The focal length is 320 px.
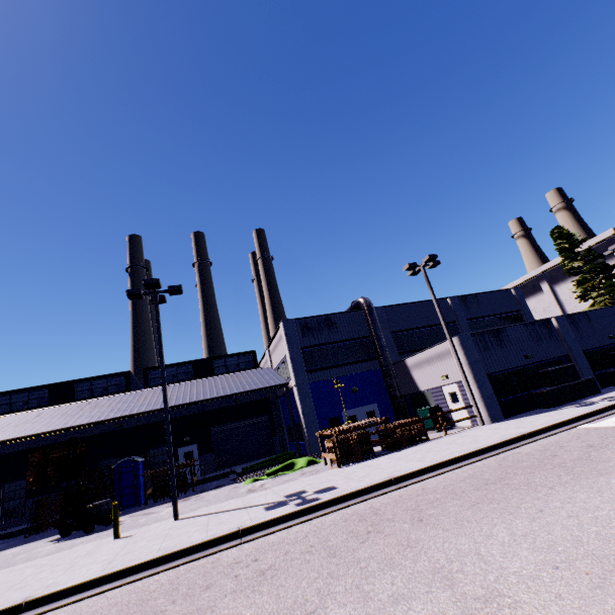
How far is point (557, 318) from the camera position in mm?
21369

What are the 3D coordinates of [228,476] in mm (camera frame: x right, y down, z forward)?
(-5951, 12789, 24021)

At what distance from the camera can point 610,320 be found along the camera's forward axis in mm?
22898

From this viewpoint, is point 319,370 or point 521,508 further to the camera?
point 319,370

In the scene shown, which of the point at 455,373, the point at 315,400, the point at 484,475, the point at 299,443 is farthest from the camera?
the point at 299,443

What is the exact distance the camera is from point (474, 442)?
13.2 m

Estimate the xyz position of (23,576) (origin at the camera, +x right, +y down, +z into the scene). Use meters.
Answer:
(-8.64, 8.22, 9.72)

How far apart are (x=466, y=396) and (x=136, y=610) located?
58.8 feet

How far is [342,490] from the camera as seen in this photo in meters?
10.7

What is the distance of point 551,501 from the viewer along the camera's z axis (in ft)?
21.5

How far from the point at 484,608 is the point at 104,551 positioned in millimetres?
11498

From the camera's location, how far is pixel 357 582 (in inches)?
208

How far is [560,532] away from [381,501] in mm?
4931

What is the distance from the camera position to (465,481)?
920 cm

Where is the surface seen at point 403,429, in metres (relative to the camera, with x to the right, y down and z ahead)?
(5.18, 6.68, 17.44)

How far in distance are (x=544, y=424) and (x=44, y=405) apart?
118 ft

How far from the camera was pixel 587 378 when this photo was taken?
18764 mm

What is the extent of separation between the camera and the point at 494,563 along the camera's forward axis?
191 inches

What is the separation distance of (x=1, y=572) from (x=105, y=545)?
11.9ft

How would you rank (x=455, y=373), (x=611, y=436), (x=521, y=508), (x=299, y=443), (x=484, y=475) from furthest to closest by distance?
(x=299, y=443), (x=455, y=373), (x=611, y=436), (x=484, y=475), (x=521, y=508)

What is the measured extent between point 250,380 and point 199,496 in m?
9.70

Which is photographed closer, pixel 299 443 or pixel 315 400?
pixel 315 400

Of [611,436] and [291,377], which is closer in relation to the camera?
[611,436]
